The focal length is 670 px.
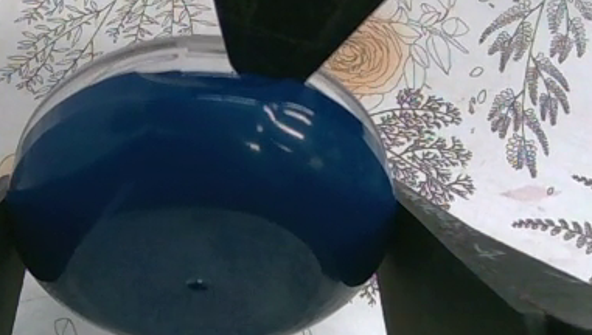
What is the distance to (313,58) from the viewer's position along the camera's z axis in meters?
0.105

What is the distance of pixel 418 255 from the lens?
0.120 m

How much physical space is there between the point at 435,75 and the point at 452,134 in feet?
0.079

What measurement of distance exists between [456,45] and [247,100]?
0.166 meters

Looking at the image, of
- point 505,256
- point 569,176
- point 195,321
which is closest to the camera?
point 505,256

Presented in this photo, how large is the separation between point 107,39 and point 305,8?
0.168 meters

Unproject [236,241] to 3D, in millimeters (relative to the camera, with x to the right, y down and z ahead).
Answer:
(-10, 12, 113)

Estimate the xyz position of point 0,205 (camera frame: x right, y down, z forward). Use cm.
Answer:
(-5.5, 0.7, 11.9)

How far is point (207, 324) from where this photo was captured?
0.127m

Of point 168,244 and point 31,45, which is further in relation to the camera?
point 31,45

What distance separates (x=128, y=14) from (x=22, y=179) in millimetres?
152

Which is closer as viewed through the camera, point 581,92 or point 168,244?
point 168,244

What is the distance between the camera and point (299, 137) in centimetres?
10.8

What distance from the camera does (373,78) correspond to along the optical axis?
0.809 feet

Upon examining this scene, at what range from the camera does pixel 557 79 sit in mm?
251

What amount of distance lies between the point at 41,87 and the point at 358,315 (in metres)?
0.137

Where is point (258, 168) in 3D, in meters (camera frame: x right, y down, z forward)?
(-0.006, 0.000, 0.107)

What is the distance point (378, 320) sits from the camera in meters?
0.211

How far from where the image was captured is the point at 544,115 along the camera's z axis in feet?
0.802

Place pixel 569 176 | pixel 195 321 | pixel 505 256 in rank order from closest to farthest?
1. pixel 505 256
2. pixel 195 321
3. pixel 569 176

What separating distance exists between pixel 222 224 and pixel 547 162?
15.9cm

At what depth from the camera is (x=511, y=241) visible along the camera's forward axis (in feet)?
0.737

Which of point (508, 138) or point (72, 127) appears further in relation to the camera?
point (508, 138)
